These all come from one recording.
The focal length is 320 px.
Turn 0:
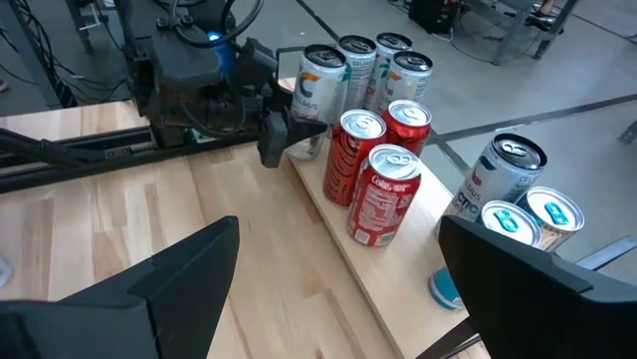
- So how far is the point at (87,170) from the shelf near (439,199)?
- Close to 0.529 meters.
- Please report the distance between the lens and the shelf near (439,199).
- Its depth is about 0.481 meters.
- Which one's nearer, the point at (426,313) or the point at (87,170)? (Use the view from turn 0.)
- It looks like the point at (426,313) is nearer.
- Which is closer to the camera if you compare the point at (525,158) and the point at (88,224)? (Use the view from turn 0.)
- Looks like the point at (525,158).
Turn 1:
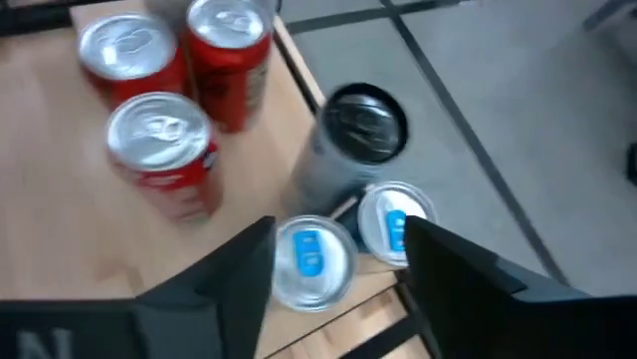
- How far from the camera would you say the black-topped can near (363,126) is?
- 0.190 meters, roughly.
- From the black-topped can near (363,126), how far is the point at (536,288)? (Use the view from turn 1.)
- I'd say 0.140 meters.
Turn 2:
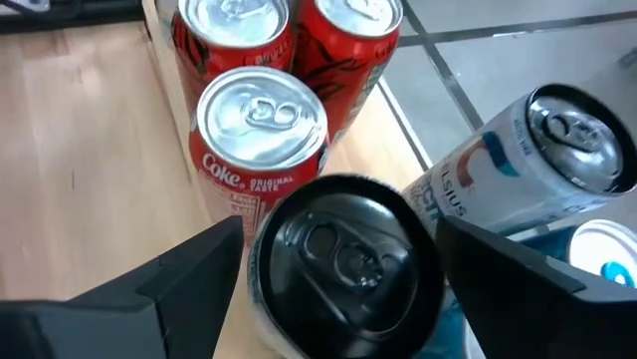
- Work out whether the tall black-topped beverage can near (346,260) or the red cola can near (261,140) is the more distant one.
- The red cola can is the farther one.
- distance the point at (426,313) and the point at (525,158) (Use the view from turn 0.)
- I get 0.194 meters.
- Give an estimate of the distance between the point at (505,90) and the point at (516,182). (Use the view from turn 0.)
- Roughly 2.709 meters in a straight line.
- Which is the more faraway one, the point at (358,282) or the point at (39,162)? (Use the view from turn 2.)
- The point at (39,162).
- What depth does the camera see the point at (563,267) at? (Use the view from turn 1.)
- About 1.402 meters.
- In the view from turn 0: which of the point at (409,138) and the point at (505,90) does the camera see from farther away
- Probably the point at (505,90).
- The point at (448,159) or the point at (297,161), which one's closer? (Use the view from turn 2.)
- The point at (297,161) is closest.
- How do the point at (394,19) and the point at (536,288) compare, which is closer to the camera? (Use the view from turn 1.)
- That would be the point at (536,288).
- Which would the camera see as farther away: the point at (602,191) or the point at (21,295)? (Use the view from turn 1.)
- The point at (602,191) lies farther out.
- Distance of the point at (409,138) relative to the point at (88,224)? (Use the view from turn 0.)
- Just about 0.438 meters.
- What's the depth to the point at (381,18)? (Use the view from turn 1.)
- Estimated at 1.715 meters.
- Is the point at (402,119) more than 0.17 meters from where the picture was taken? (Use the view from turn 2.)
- yes
